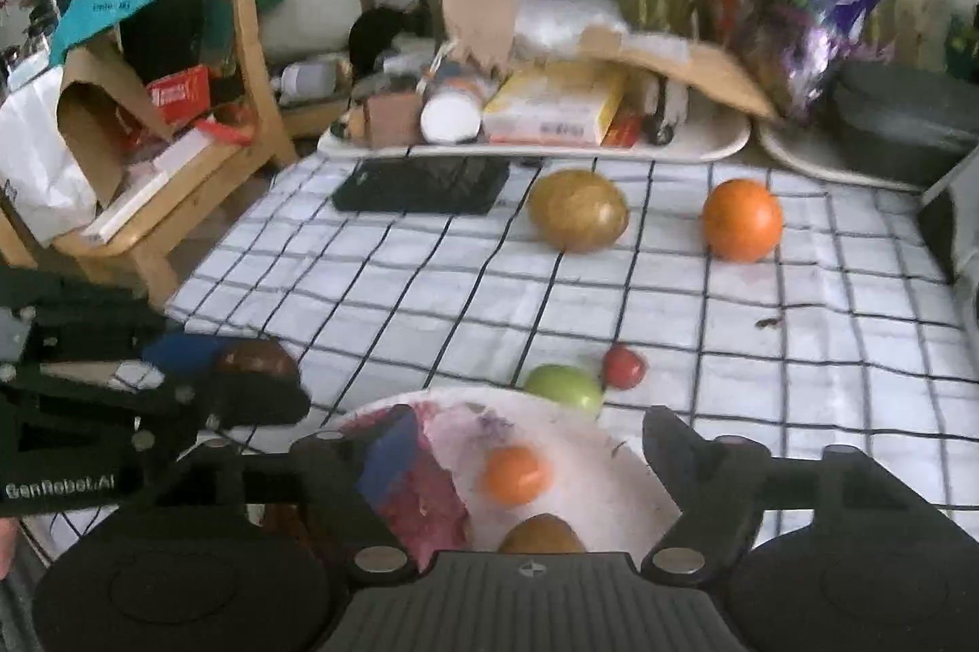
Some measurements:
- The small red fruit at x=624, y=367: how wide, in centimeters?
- 2.3cm
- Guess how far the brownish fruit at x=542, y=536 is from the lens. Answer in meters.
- 0.168m
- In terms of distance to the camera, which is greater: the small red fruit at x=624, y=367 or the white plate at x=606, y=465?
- the small red fruit
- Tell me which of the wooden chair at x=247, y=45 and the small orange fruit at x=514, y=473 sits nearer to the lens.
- the small orange fruit
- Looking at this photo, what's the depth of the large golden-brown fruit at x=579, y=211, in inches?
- 11.8in
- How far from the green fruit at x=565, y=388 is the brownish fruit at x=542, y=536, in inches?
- 3.0in
